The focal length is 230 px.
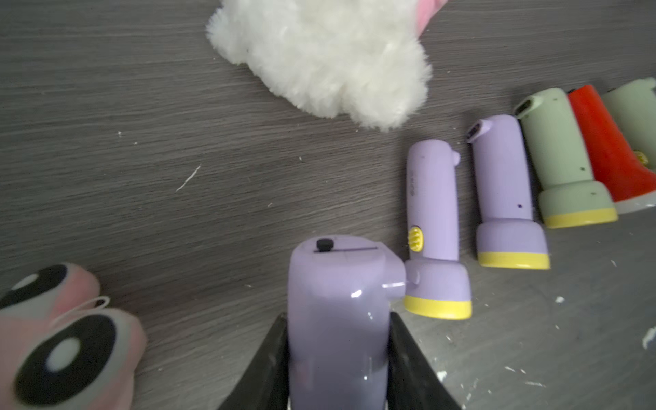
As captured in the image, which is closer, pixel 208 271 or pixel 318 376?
pixel 318 376

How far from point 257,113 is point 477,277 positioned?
22.8cm

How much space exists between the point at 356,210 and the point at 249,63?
0.123 metres

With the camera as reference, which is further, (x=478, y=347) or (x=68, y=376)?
(x=478, y=347)

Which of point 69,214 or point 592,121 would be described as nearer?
point 69,214

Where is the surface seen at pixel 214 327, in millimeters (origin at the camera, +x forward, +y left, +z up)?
(155, 81, -83)

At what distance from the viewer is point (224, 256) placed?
6.44 inches

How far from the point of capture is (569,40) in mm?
279

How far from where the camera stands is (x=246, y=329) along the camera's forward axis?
0.519 feet

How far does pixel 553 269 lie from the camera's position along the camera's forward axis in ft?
0.710

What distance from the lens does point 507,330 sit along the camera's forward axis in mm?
197

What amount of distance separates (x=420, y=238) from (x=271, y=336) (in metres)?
0.118

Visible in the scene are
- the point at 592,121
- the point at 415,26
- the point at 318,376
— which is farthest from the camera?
the point at 592,121

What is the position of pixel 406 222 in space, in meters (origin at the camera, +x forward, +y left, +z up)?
(0.196, -0.061, -0.020)

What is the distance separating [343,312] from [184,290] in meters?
0.138

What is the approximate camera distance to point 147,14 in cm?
18.3

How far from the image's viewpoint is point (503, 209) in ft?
0.575

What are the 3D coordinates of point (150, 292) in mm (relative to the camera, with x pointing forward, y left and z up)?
(151, 121, -59)

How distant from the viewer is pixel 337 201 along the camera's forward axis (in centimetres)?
18.7

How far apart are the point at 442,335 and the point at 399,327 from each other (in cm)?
13.4

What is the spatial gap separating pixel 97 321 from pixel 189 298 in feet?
0.195

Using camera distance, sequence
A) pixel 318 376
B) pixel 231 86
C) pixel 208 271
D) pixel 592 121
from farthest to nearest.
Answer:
pixel 592 121 > pixel 231 86 > pixel 208 271 > pixel 318 376

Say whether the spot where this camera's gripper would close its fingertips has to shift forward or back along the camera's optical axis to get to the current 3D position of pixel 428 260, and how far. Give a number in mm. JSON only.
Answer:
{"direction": "forward", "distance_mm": 61}

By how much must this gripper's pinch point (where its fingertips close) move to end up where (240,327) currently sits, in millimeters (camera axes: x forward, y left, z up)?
(63, 65, -34)

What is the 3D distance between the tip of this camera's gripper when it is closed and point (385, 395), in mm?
28

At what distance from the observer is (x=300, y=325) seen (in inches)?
2.87

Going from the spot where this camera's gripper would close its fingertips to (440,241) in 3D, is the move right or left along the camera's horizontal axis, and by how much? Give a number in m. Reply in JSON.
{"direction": "right", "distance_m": 0.073}
